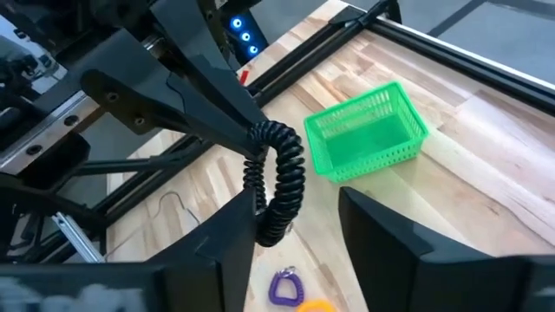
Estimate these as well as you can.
Looking at this photo, what's the depth of the spot at (329, 120)? Answer in a sentence.
The range from the camera to the spot at (329, 120) is 0.456 m.
how far behind the spot at (394, 75), depth-wise, is the spot at (274, 28)? Answer in a sentence.
Measured from the camera, the spot at (274, 28) sits behind the spot at (394, 75) by 1.745 m.
How far away does the spot at (277, 113) sit from the point where this was shot? Answer in a sentence.
The camera sees the spot at (277, 113) at a depth of 0.582 m.
i need the depth for the spot at (450, 230)
Answer in a sentence.
The estimated depth of the spot at (450, 230) from the camera is 0.329 m.
Estimate the distance between the camera and the spot at (383, 106). Answer in a sentence.
The depth of the spot at (383, 106) is 0.439 m.
The spot at (543, 56): less than 0.8 m from camera?
nope
